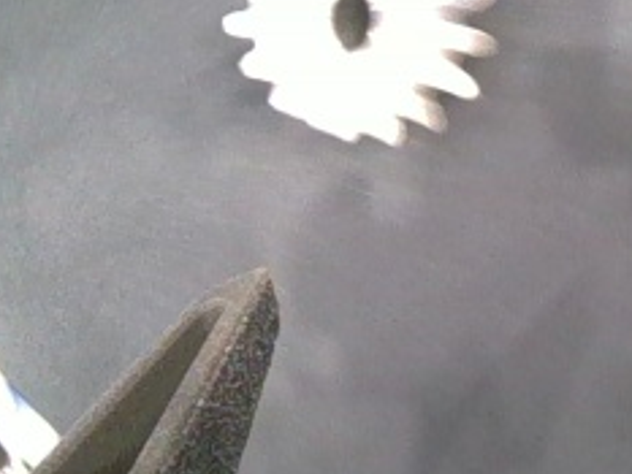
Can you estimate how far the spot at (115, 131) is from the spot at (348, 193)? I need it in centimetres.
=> approx 6.0 centimetres
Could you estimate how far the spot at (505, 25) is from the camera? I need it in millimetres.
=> Roughly 214 millimetres.
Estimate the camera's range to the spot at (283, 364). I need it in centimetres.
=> That's 25.2 centimetres.
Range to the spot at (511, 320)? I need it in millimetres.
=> Maybe 233 millimetres.
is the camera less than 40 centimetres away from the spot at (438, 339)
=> Yes
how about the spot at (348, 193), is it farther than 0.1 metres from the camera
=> Yes
